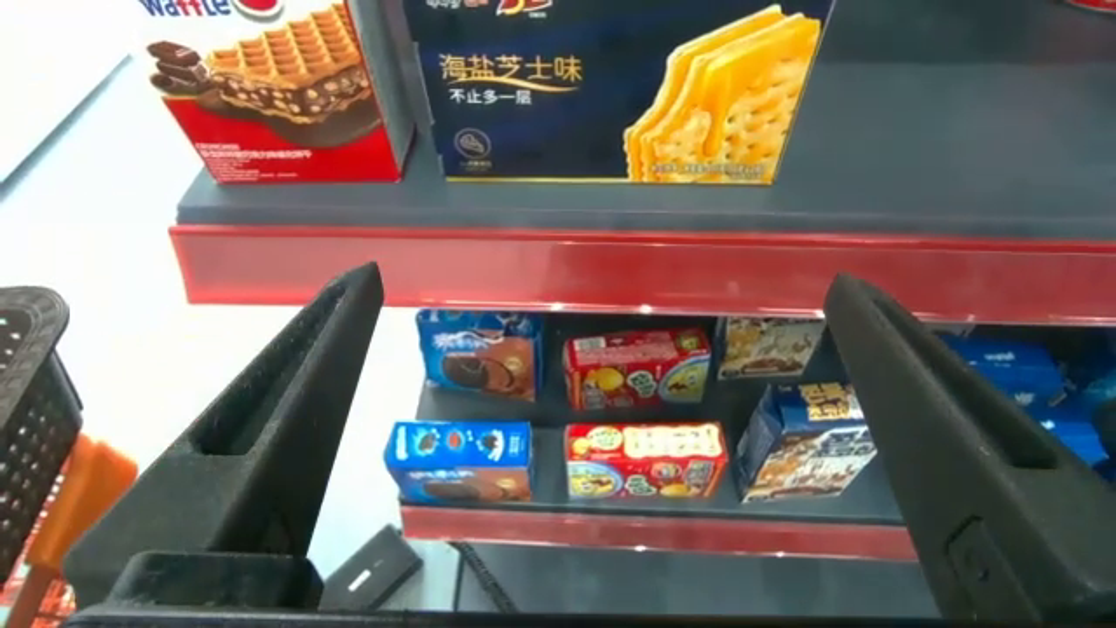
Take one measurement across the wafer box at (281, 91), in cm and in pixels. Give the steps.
Physical span ≈ 9.1 cm
Opposite edges: (161, 91), (375, 91)
Span in pixels = 375 - 161 = 214 px
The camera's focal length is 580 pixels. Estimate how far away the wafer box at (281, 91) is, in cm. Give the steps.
Depth = focal length × physical span / span in pixels = 580 × 9.1 / 214 = 24.7 cm
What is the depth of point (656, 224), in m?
0.265
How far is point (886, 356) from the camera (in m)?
0.103
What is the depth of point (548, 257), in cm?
26.9
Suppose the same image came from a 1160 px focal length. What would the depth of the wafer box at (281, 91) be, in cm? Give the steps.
Depth = focal length × physical span / span in pixels = 1160 × 9.1 / 214 = 49.3 cm
